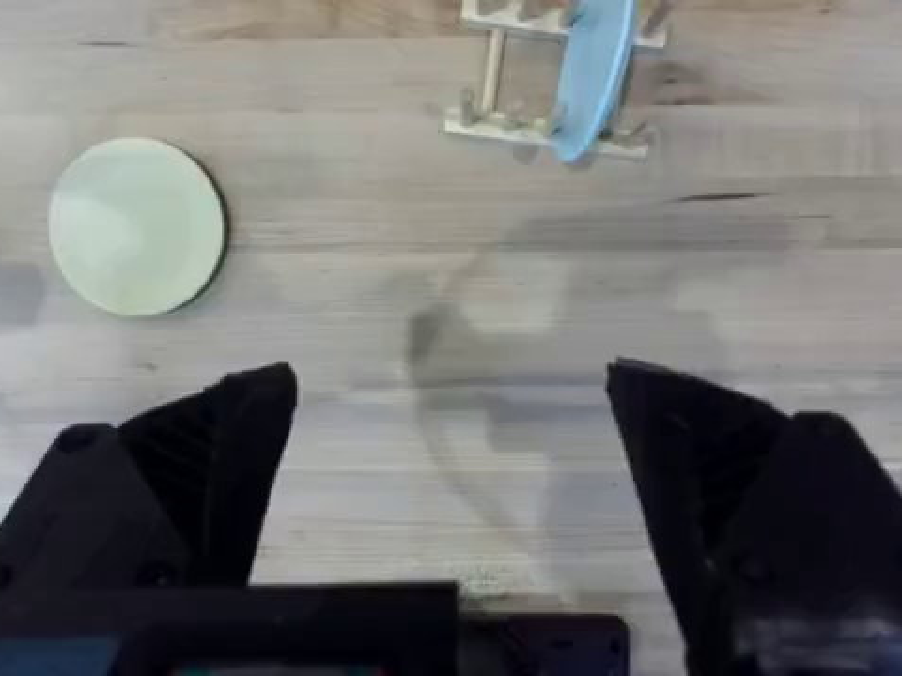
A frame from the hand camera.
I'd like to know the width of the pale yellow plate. About 11.7 centimetres across.
